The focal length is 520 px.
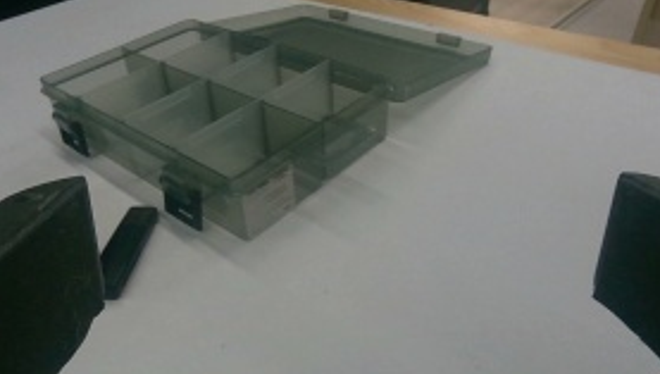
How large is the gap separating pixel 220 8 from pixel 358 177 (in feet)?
1.144

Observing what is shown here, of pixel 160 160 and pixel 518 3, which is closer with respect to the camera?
pixel 160 160

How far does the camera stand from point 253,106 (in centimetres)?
29.7

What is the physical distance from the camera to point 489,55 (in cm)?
40.9

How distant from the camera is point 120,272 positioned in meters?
0.239

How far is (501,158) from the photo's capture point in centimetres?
30.9

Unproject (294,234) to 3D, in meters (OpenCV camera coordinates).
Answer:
(-0.018, 0.025, 0.265)

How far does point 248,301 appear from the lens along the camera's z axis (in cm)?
22.9

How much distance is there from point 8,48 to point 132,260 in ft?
1.248

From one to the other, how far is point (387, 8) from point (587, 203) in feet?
1.238

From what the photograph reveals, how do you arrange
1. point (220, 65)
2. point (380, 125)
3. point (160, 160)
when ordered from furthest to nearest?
point (220, 65) → point (380, 125) → point (160, 160)

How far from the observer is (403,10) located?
1.875 ft

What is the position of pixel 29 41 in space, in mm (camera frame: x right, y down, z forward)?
(-304, -147, 516)

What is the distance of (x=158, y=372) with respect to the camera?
202 mm

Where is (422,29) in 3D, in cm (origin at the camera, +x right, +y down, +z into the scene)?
(7.7, -13.1, 44.0)

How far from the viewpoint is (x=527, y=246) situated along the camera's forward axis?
24.9 cm

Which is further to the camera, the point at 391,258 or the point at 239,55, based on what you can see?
the point at 239,55

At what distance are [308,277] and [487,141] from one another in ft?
0.502

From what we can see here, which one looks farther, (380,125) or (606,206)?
(380,125)

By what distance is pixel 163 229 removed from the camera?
27.2 cm

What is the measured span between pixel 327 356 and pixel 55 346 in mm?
142

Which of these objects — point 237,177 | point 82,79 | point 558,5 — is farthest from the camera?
point 558,5

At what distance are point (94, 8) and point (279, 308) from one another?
510mm
